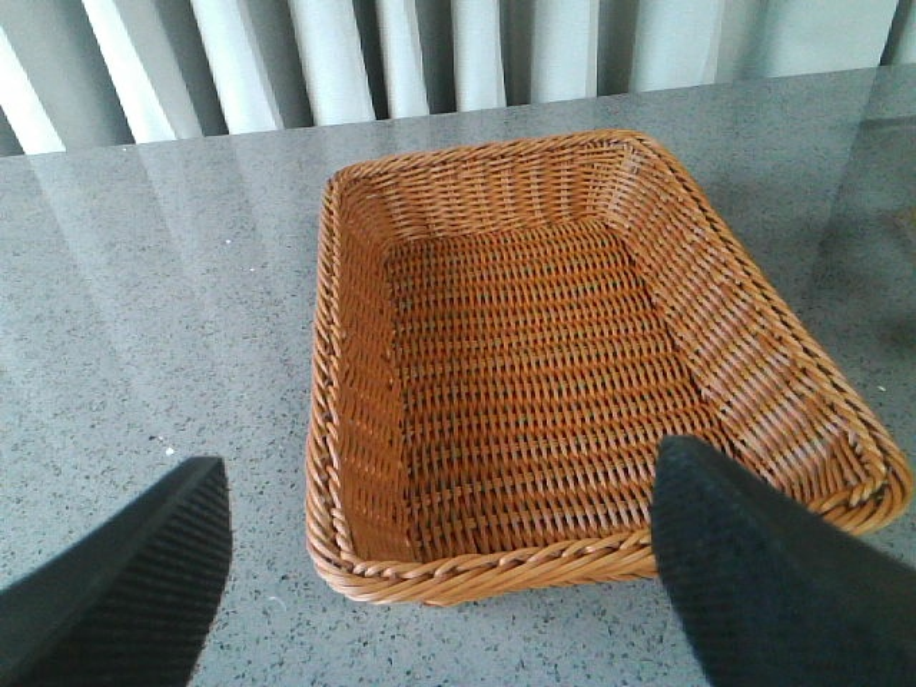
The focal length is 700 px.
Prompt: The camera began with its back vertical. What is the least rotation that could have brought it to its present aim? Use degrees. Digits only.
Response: 43

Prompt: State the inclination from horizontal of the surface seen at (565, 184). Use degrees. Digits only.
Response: 72

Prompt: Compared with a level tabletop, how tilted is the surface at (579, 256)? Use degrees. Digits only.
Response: 1

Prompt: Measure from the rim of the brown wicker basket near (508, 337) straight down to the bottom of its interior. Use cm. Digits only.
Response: 5.7

